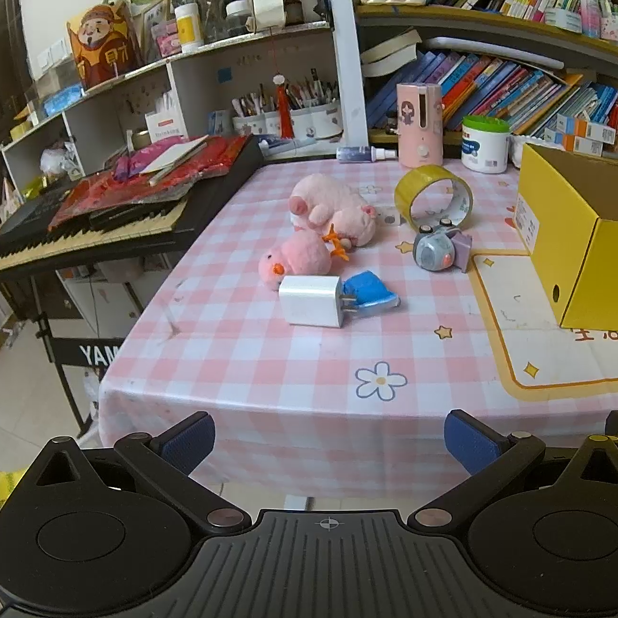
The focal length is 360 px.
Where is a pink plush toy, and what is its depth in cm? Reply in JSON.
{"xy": [320, 202], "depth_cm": 37.3}
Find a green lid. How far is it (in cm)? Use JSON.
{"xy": [484, 123], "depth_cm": 50.6}
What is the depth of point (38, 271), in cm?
57.4
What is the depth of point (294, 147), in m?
0.771
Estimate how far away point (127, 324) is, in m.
1.188
